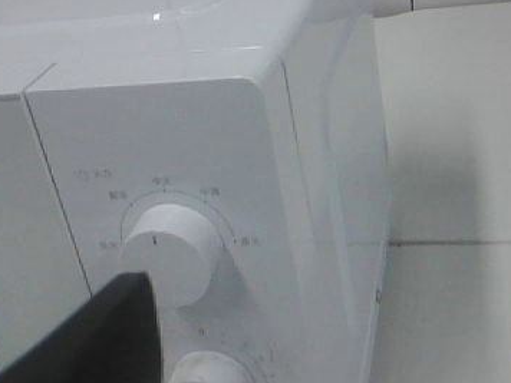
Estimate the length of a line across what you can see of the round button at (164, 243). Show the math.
True size ≈ 3.6 cm
Endpoints: (139, 218), (207, 285)
Apparent size = √((207 - 139)² + (285 - 218)²) = 95 px
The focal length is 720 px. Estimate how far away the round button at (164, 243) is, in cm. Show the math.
Distance from the camera = focal length · true size / apparent size = 720 · 3.6 / 95 = 27.3 cm
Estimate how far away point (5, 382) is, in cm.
8.5
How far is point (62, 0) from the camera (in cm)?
37.7
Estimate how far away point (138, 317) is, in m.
0.110
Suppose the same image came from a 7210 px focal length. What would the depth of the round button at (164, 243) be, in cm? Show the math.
Distance from the camera = focal length · true size / apparent size = 7210 · 3.6 / 95 = 273.2 cm
